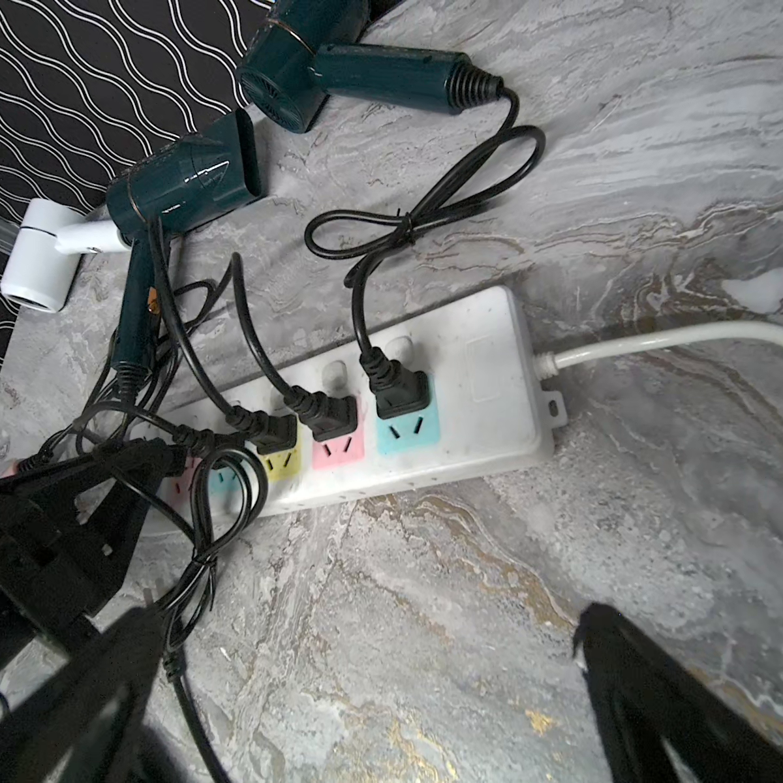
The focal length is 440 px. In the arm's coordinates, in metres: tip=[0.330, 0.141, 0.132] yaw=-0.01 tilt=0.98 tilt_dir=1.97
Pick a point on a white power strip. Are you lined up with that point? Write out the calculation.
White power strip: at (481, 430)
Spot straight below the gripper: (529, 612)
Gap right in the picture ≈ -0.005 m
Gap up in the picture ≈ 0.069 m
Picture right, in the arm's axes = (cos(yaw), sin(yaw)) = (cos(-0.01), sin(-0.01)) = (1.000, -0.010)
Picture up, in the arm's axes = (-sin(yaw), cos(yaw)) = (0.010, 1.000)
Move = gap right × picture right + gap up × picture up = -0.005 × (1.000, -0.010) + 0.069 × (0.010, 1.000) = (-0.004, 0.069) m
New position = tip + move = (0.330, 0.141) + (-0.004, 0.069) = (0.326, 0.210) m
Length of the move = √((-0.004)² + 0.069²) = 0.069 m
Lined up (within 0.02 m)? 0.069 ≥ 0.02, so no
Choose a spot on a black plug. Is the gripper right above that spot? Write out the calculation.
Black plug: at (399, 387)
Spot straight below the gripper: (529, 612)
Gap right in the picture ≈ -0.036 m
Gap up in the picture ≈ 0.089 m
Picture right, in the arm's axes = (cos(yaw), sin(yaw)) = (cos(-0.01), sin(-0.01)) = (1.000, -0.010)
Picture up, in the arm's axes = (-sin(yaw), cos(yaw)) = (0.010, 1.000)
Move = gap right × picture right + gap up × picture up = -0.036 × (1.000, -0.010) + 0.089 × (0.010, 1.000) = (-0.035, 0.089) m
New position = tip + move = (0.330, 0.141) + (-0.035, 0.089) = (0.295, 0.230) m
Length of the move = √((-0.035)² + 0.089²) = 0.096 m
Lined up (within 0.02 m)? 0.096 ≥ 0.02, so no
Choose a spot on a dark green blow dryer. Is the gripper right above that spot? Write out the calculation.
Dark green blow dryer: at (308, 61)
Spot straight below the gripper: (529, 612)
Gap right in the picture ≈ -0.109 m
Gap up in the picture ≈ 0.357 m
Picture right, in the arm's axes = (cos(yaw), sin(yaw)) = (cos(-0.01), sin(-0.01)) = (1.000, -0.010)
Picture up, in the arm's axes = (-sin(yaw), cos(yaw)) = (0.010, 1.000)
Move = gap right × picture right + gap up × picture up = -0.109 × (1.000, -0.010) + 0.357 × (0.010, 1.000) = (-0.105, 0.358) m
New position = tip + move = (0.330, 0.141) + (-0.105, 0.358) = (0.225, 0.499) m
Length of the move = √((-0.105)² + 0.358²) = 0.373 m
Lined up (within 0.02 m)? 0.373 ≥ 0.02, so no
